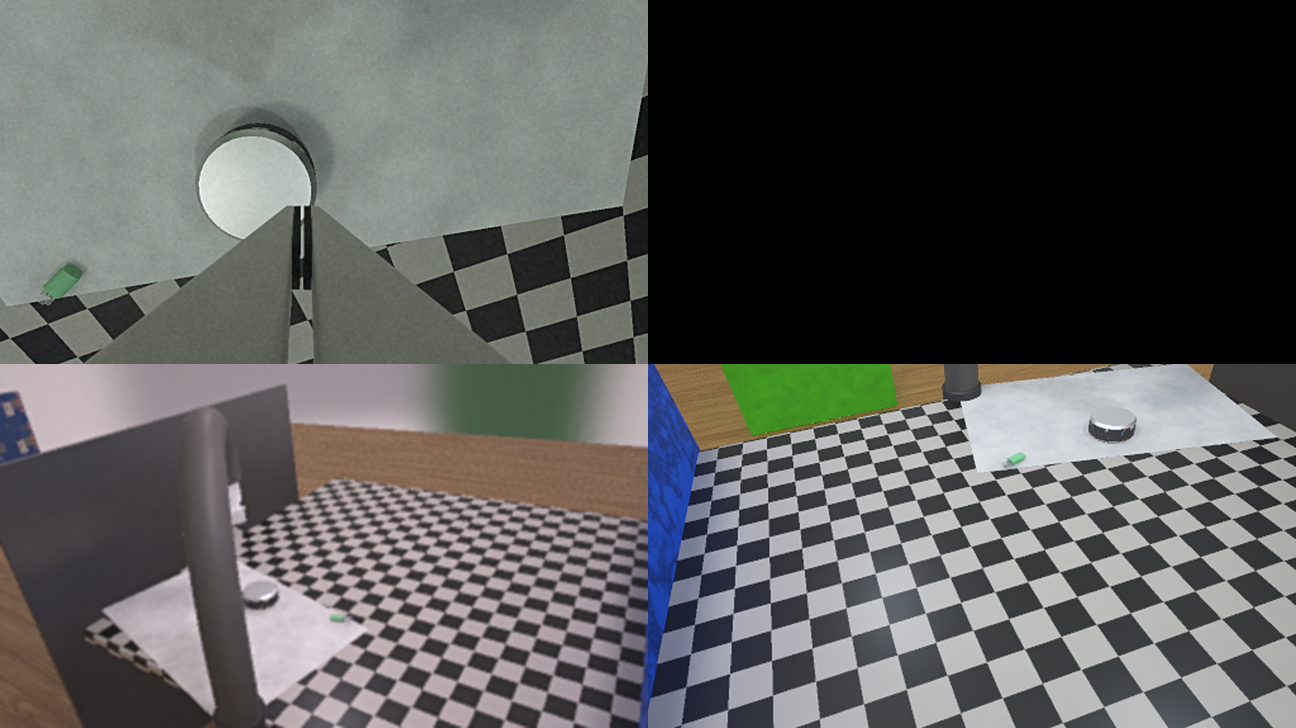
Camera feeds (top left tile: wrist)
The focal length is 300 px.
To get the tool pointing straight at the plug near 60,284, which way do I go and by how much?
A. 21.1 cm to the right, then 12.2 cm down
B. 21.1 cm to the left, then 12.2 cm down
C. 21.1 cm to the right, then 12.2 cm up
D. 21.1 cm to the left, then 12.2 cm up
B
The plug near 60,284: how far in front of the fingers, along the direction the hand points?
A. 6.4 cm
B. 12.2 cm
B
